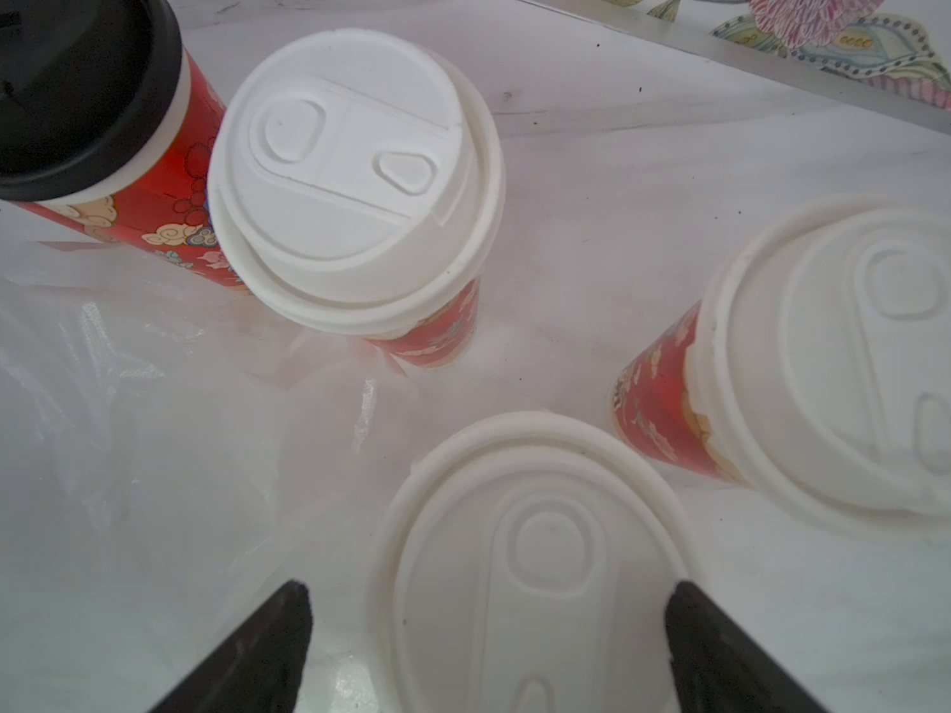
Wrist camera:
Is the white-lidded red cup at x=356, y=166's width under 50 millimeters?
no
